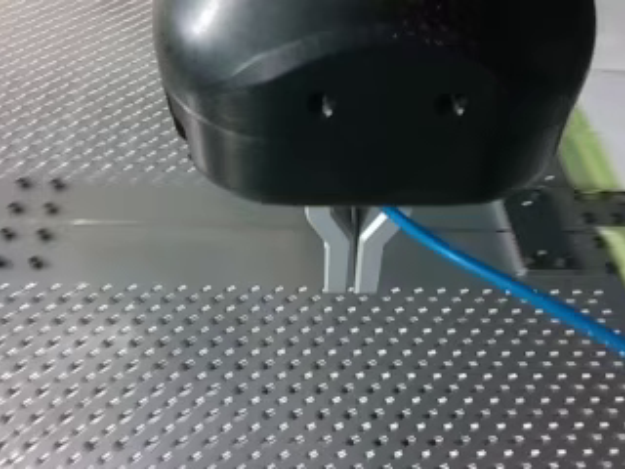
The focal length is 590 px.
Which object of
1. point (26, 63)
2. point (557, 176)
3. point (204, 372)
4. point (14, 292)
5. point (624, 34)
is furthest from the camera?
point (624, 34)

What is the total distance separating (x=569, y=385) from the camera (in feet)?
1.510

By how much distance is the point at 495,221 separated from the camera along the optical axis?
56.5cm

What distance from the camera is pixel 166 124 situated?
24.18 inches

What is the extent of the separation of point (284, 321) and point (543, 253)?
24.7 centimetres

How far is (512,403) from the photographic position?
447 mm

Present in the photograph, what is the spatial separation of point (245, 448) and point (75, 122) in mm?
381

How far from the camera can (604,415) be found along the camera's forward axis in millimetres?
447

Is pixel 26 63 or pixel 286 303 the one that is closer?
pixel 286 303

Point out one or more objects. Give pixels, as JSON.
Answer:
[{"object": "blue cable", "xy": [534, 298]}]

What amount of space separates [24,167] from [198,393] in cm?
29.0

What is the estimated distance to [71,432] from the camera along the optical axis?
1.328 ft

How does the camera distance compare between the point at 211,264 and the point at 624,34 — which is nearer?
the point at 211,264

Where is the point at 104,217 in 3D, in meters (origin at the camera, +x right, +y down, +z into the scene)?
(-0.185, -0.015, 0.528)

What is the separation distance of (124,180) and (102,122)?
89 millimetres

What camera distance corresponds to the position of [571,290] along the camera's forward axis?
0.520 m

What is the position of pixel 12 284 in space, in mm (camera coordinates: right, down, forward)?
(-241, 40, 477)

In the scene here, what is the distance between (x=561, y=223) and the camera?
0.570 meters
